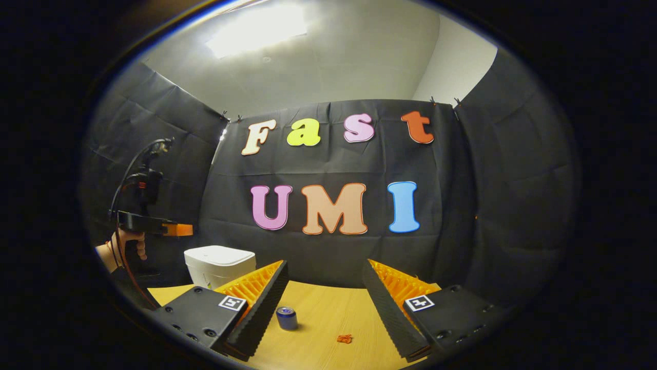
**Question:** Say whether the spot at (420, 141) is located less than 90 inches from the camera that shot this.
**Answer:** Yes.

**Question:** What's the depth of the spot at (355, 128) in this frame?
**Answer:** Somewhere near 40.8 inches.

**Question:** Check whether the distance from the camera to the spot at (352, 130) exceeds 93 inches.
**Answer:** No.

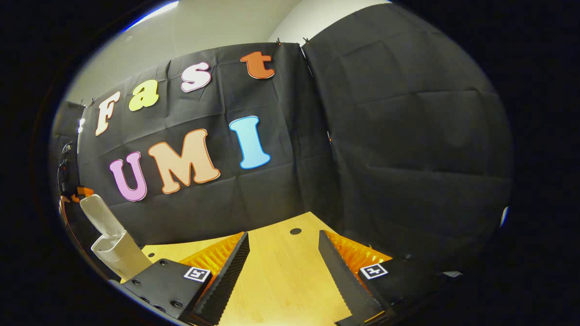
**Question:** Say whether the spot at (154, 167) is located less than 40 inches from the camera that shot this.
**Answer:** Yes.

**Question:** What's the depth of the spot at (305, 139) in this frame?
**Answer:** Somewhere near 37.0 inches.

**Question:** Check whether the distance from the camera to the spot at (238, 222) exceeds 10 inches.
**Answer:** Yes.

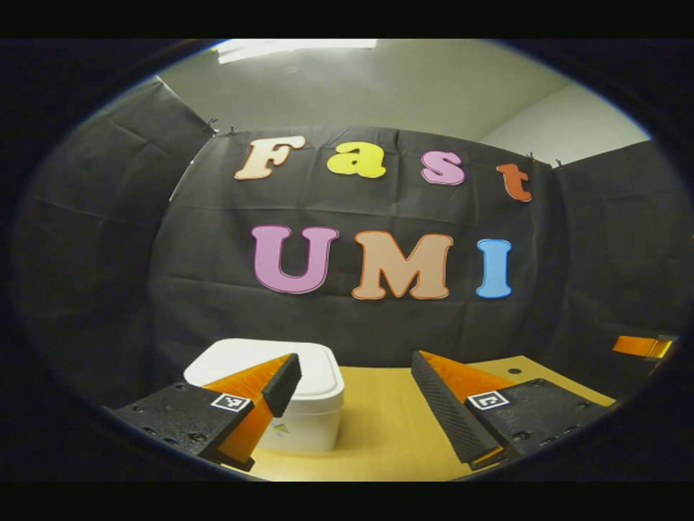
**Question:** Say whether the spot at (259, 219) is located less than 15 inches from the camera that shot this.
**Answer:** No.

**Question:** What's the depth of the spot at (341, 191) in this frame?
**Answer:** Somewhere near 31.7 inches.

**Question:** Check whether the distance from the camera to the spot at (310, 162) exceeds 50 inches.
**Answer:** No.

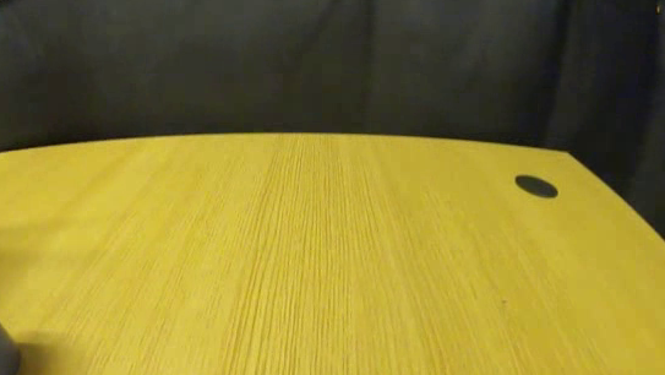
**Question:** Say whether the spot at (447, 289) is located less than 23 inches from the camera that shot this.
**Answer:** Yes.

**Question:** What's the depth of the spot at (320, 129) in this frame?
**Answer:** Somewhere near 24.4 inches.

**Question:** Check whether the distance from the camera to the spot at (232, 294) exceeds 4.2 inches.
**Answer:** Yes.

